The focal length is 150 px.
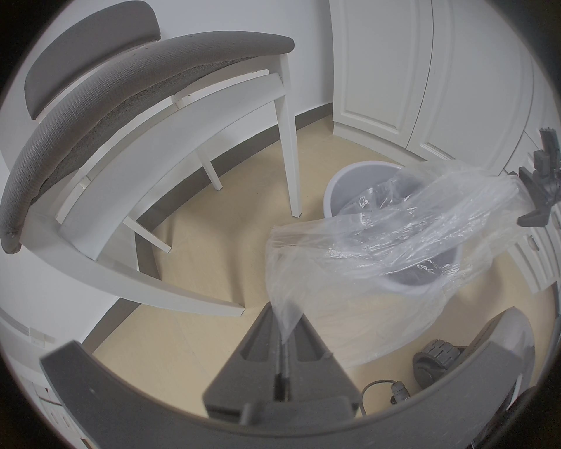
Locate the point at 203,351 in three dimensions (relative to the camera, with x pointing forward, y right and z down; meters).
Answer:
(0.299, -0.204, 0.336)

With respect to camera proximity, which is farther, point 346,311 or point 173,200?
point 173,200

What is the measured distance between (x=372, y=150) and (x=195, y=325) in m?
1.018

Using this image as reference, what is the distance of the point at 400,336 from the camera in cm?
24.0

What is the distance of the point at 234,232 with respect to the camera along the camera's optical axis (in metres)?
0.496

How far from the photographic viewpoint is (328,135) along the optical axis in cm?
76.4

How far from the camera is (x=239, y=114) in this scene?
14.9 centimetres

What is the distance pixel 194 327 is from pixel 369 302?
46.8cm

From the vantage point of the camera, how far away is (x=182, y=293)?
17.1 cm

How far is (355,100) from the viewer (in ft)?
1.706

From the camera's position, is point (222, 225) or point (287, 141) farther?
point (222, 225)

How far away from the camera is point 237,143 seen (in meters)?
0.645

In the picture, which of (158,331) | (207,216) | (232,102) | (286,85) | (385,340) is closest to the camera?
(232,102)

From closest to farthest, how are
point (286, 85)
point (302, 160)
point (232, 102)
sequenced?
point (232, 102) → point (286, 85) → point (302, 160)

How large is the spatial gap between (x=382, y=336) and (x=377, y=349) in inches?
1.19

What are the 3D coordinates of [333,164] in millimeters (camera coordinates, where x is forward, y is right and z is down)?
(616, 234, -261)

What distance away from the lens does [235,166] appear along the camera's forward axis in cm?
70.3

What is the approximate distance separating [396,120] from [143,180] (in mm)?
790

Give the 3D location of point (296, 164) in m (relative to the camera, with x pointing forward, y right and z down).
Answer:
(0.330, 0.037, -0.136)

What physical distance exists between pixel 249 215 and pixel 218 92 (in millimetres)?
424

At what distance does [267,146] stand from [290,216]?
0.487m

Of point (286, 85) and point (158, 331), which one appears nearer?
point (286, 85)

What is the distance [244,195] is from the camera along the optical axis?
583 mm
